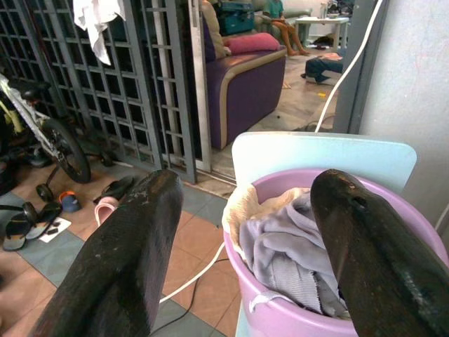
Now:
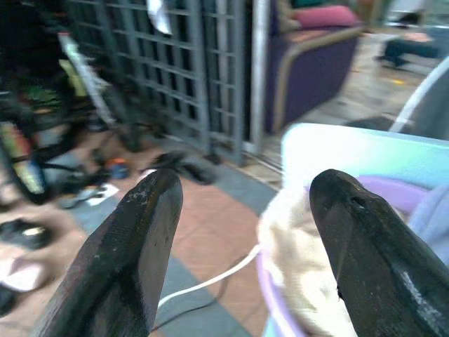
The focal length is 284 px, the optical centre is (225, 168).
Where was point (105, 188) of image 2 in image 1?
[57, 223]
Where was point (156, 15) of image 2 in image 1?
[94, 48]
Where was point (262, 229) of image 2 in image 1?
[224, 219]
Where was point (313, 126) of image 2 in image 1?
[255, 134]
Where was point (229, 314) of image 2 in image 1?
[202, 322]
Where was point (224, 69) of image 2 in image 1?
[168, 94]
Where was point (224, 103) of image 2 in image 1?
[172, 126]
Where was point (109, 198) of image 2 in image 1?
[64, 232]
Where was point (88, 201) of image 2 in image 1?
[39, 239]
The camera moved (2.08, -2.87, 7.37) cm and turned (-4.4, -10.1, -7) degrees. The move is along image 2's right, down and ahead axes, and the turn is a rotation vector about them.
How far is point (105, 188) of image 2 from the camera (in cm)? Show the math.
In image 1: (57, 223)
Lens distortion: small
Without the rotation = (57, 223) rotated by (4.4, 10.1, 7) degrees = (116, 181)
Shift in x = 116 - 105 = 11 px
Pixels from centre = 116 - 225 = -109 px
Depth = (focal length · move right - pixels from centre · move ahead) / shift = (284 · 2.08 - (-109) · 7.37) / 11 = (590.72 - (-803.33)) / 11 = 1394.05 / 11 = 126.7 cm
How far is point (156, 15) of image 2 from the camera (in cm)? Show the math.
In image 1: (94, 48)
Lens distortion: small
Without the rotation = (94, 48) rotated by (4.4, 10.1, 7) degrees = (163, 17)
Shift in x = 163 - 156 = 7 px, too small to triangulate
Depth ≈ 121.1 cm
